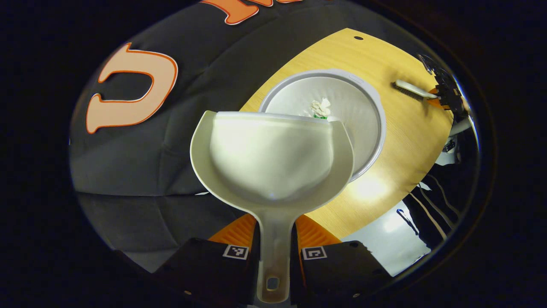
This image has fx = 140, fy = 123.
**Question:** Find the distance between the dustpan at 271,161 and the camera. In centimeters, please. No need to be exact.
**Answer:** 16 cm.

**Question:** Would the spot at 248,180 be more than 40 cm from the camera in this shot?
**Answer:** Nope.

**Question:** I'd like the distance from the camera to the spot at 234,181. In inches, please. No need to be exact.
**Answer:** 6 in.

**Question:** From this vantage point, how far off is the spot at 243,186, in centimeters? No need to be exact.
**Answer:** 16 cm.

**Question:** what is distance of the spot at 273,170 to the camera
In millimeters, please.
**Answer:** 161 mm.

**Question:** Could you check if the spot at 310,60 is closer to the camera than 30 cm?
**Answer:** Nope.

